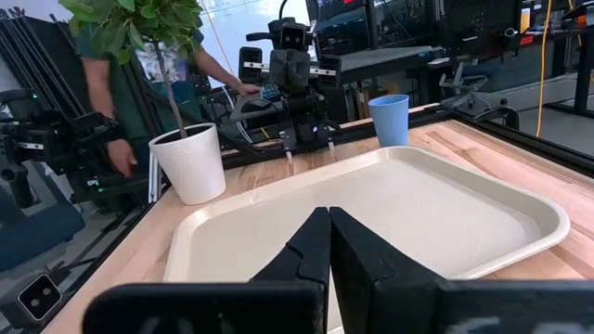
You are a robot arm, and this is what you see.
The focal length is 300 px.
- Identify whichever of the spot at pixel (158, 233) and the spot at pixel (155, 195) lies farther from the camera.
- The spot at pixel (155, 195)
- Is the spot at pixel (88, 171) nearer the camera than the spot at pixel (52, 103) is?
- Yep
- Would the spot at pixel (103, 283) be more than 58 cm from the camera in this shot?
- Nope
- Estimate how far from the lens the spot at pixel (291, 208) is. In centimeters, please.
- 51.4 cm
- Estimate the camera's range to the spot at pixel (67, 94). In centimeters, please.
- 246.0 cm
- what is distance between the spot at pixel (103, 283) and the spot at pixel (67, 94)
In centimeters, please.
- 272.8 cm
